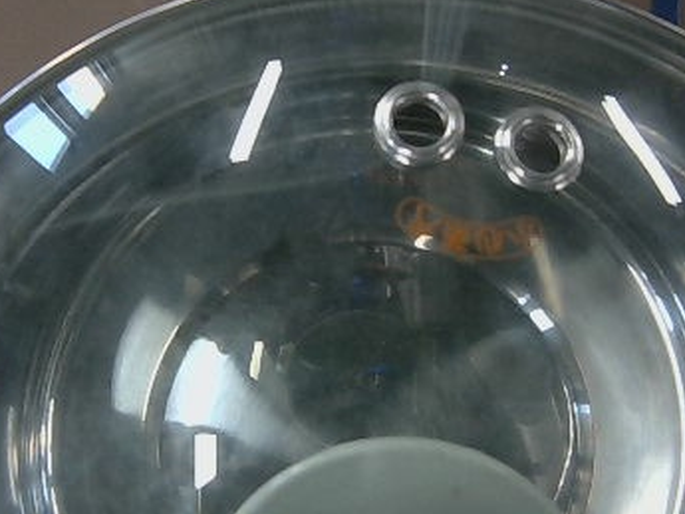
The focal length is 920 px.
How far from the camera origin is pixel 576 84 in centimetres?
19.4

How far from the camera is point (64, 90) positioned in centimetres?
17.9

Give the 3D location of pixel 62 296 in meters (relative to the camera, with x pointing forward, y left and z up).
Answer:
(0.215, 0.066, -0.009)

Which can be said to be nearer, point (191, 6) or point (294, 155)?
point (191, 6)

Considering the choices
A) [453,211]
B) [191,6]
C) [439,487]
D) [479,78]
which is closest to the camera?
[439,487]

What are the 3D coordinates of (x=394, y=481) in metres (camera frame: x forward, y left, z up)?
(0.150, -0.008, -0.037)

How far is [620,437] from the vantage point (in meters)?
0.237

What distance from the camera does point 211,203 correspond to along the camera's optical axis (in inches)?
8.73

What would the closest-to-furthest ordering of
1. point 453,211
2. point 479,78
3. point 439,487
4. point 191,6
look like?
1. point 439,487
2. point 191,6
3. point 479,78
4. point 453,211

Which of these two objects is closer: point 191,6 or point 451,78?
point 191,6

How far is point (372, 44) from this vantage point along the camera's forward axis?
19.2 cm

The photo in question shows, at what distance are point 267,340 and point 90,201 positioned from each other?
0.203 ft

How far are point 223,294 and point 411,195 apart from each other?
55 mm

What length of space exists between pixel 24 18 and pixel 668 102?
21.8 cm

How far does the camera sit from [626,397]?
23.3 cm

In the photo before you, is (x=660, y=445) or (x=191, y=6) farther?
(x=660, y=445)

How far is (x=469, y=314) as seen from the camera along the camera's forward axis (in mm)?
240

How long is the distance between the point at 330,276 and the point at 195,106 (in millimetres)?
63

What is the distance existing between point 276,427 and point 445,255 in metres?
0.064

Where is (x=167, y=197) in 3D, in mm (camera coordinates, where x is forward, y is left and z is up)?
(215, 41, 14)

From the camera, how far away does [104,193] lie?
0.204 metres

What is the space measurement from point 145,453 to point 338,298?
0.065m

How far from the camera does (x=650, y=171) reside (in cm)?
20.1
